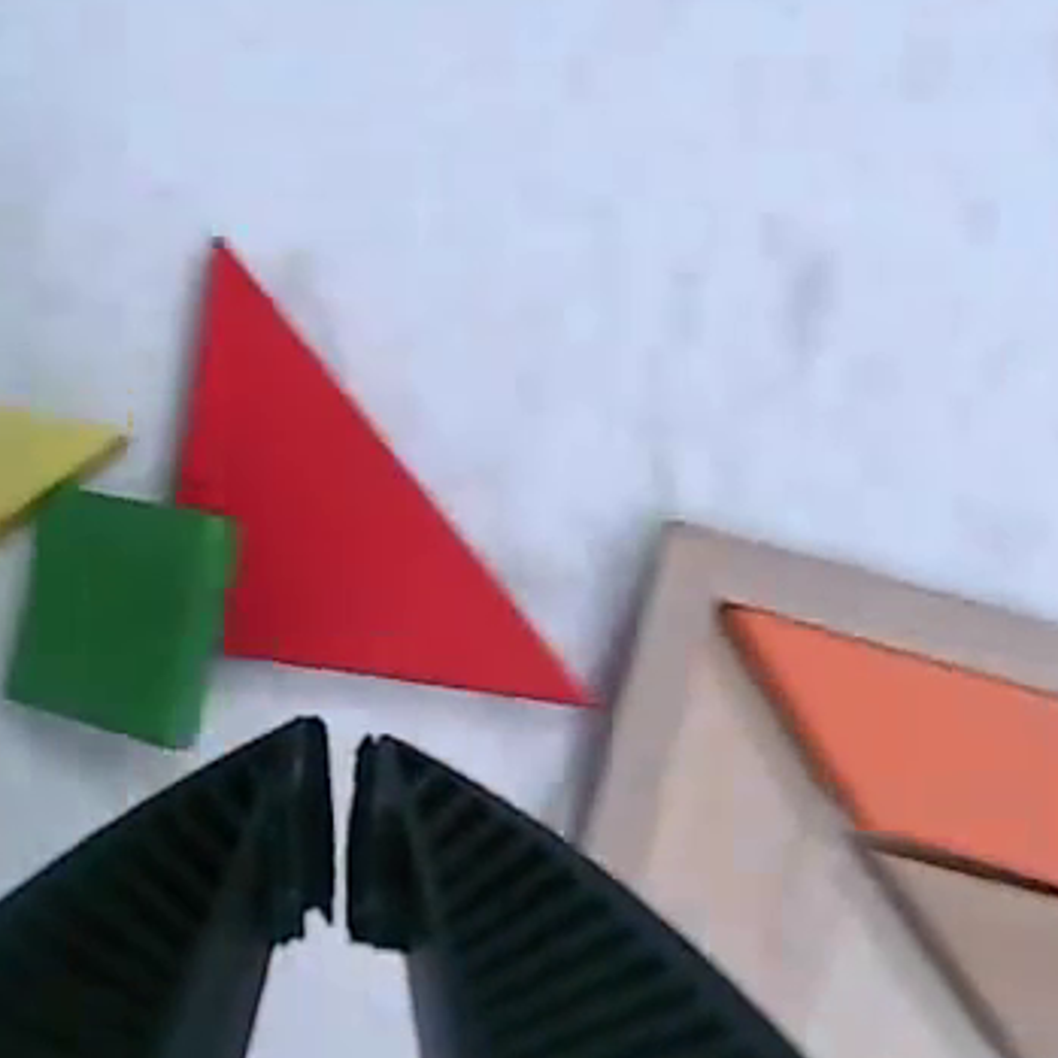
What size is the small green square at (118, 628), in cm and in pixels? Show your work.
True size ≈ 3.6 cm
Endpoints: (100, 725), (142, 504)
Size in the image = √((142 - 100)² + (725 - 504)²) = 225 px
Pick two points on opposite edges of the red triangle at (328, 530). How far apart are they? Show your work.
True size ≈ 3.7 cm
Endpoints: (229, 611), (404, 470)
Size in the image = √((404 - 229)² + (611 - 470)²) = 225 px
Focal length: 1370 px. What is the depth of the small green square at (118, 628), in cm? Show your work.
Depth = focal length · true size / size in the image = 1370 · 3.6 / 225 = 21.9 cm
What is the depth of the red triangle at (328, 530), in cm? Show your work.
Depth = focal length · true size / size in the image = 1370 · 3.7 / 225 = 22.5 cm
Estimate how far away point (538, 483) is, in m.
0.225
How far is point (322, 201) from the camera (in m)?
0.240
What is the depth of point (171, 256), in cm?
24.3
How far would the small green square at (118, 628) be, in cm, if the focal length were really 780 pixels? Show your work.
Depth = focal length · true size / size in the image = 780 · 3.6 / 225 = 12.5 cm
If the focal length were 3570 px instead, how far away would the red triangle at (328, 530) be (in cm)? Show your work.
Depth = focal length · true size / size in the image = 3570 · 3.7 / 225 = 58.7 cm
